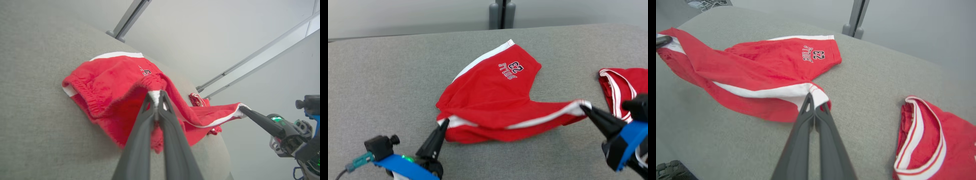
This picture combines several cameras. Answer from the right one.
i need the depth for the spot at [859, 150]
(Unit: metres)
Maybe 0.215 metres.
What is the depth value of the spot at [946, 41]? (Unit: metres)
Somewhere near 0.473 metres.
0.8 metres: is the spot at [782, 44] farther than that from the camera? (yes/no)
no
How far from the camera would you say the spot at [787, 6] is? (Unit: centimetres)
About 72.7 centimetres.
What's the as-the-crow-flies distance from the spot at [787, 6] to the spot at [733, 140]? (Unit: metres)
About 0.777 metres, straight-line.
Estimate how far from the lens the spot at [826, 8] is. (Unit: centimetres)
I'd estimate 62.1 centimetres.
